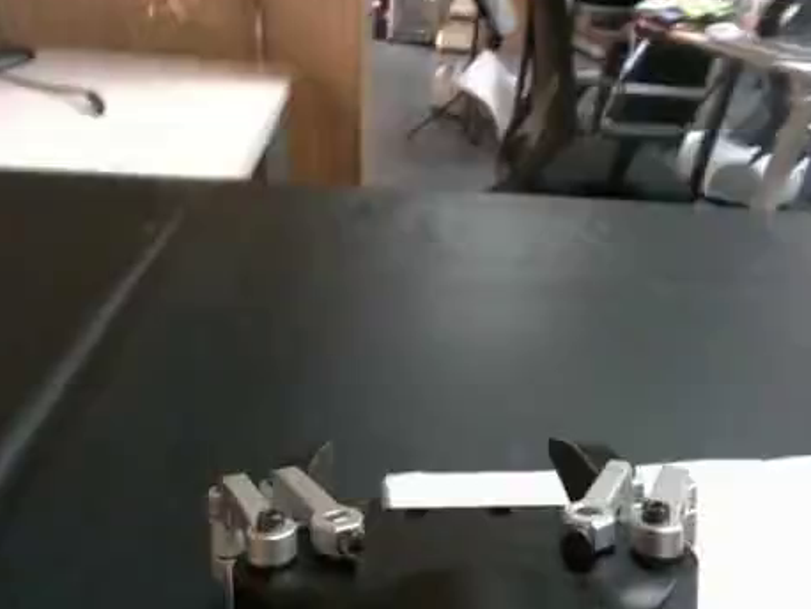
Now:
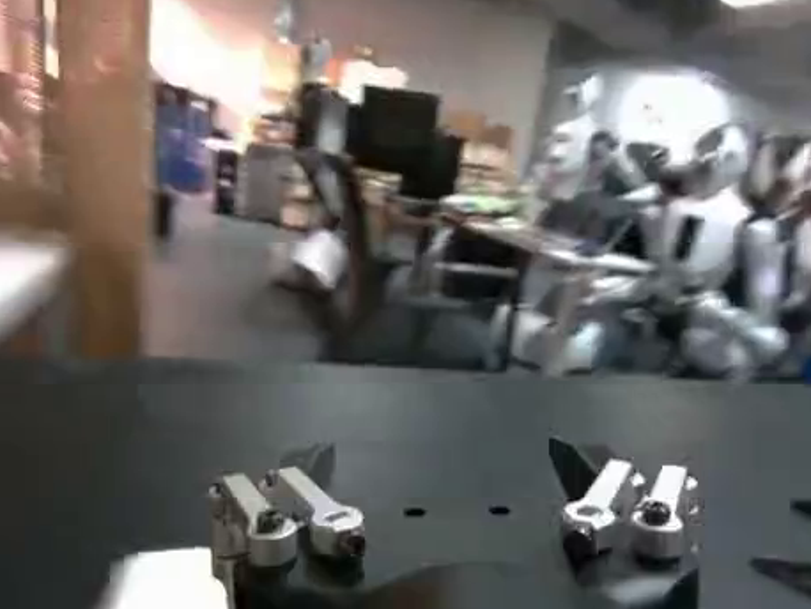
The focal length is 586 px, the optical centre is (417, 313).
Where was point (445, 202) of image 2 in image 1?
[640, 9]
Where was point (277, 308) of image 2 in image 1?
[442, 140]
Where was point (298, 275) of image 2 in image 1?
[463, 102]
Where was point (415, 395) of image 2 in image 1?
[706, 232]
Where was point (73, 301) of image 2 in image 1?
[292, 133]
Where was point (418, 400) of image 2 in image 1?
[711, 238]
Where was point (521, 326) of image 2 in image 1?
[712, 158]
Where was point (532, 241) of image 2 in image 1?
[759, 52]
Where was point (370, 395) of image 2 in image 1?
[658, 231]
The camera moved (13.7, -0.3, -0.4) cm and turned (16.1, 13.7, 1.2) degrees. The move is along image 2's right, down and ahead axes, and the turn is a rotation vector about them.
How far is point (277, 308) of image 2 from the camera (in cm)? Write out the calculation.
Same point in image 1: (442, 140)
Lens distortion: small
With the camera's turn undone = (442, 140) rotated by (-16.1, -13.7, -1.2) degrees = (299, 310)
Shift in x = 299 - 277 = 22 px
Pixels from centre = 299 - 417 = -118 px
Depth = (focal length * move right - pixels from centre * move ahead) / shift = (586 * 13.7 - (-118) * (-0.4)) / 22 = (8028.2 - 47.2) / 22 = 7981 / 22 = 362.8 cm
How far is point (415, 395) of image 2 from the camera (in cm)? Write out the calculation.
Same point in image 1: (706, 232)
Lens distortion: small
With the camera's turn undone = (706, 232) rotated by (-16.1, -13.7, -1.2) degrees = (547, 394)
Shift in x = 547 - 415 = 132 px
Pixels from centre = 547 - 417 = 130 px
Depth = (focal length * move right - pixels from centre * move ahead) / shift = (586 * 13.7 - 130 * (-0.4)) / 132 = (8028.2 - (-52)) / 132 = 8080.2 / 132 = 61.2 cm
